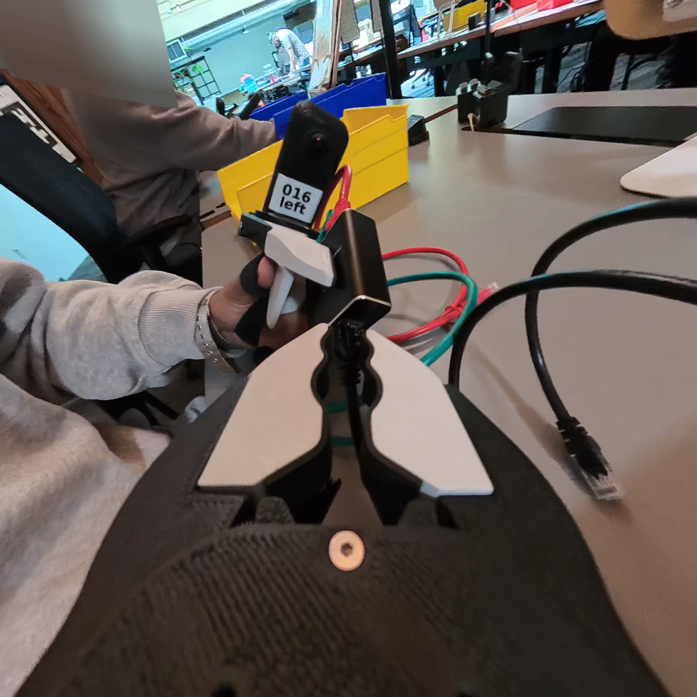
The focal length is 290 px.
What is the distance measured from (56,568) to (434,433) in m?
0.265

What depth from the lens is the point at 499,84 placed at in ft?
1.723

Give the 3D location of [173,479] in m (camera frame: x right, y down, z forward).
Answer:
(-0.039, 0.029, 0.065)

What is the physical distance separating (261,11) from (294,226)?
22.804 feet

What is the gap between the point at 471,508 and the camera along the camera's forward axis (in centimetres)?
6.1

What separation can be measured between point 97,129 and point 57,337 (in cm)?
80.0

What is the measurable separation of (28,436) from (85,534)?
9.8cm

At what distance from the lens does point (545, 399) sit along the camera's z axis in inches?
7.39

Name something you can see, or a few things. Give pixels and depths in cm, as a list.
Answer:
- grey sleeve (94, 328): 28.4 cm
- grey table (528, 226): 31.5 cm
- yellow bin (377, 158): 44.7 cm
- switch (358, 260): 14.0 cm
- loose black plug (588, 460): 14.8 cm

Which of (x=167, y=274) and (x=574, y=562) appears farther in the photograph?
(x=167, y=274)

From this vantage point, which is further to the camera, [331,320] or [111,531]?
[331,320]

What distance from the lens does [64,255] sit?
332.1cm

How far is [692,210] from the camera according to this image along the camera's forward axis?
2.91 inches

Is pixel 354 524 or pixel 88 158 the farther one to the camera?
pixel 88 158

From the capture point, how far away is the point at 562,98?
0.547m

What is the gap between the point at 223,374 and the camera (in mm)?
304

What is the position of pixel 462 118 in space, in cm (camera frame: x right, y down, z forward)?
(24.3, -48.9, 62.3)

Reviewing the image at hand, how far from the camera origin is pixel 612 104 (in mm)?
461
